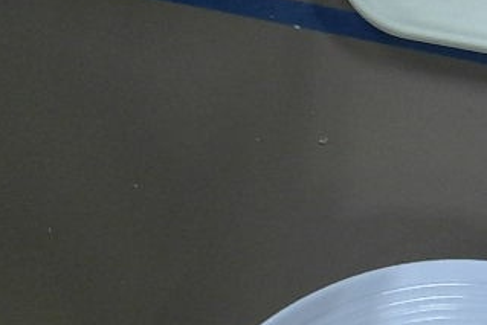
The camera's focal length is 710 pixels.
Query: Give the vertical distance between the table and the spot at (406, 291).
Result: 3.4 cm
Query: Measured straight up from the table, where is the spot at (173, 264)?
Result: 0.0 cm
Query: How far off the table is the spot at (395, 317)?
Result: 3.2 cm
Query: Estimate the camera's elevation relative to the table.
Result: 27.4 cm
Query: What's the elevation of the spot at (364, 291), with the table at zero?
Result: 3.5 cm
